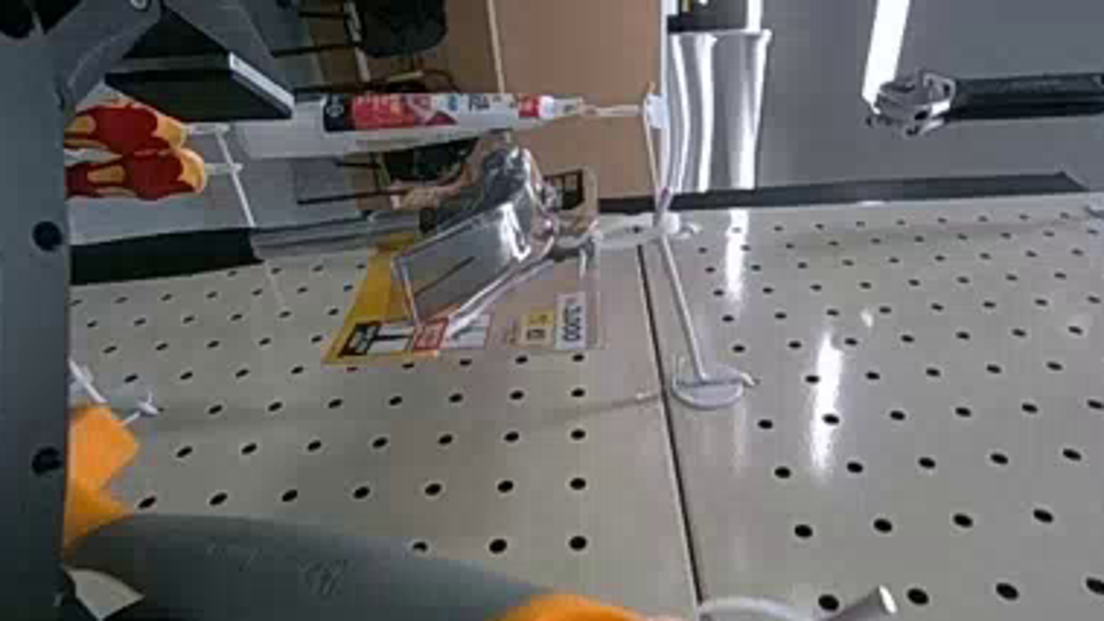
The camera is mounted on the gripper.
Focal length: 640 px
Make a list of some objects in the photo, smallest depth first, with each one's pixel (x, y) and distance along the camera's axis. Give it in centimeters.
1. white pegboard hook: [700, 386], 30.0 cm
2. red and yellow tool: [126, 126], 38.4 cm
3. orange and gray handle tool: [141, 176], 40.2 cm

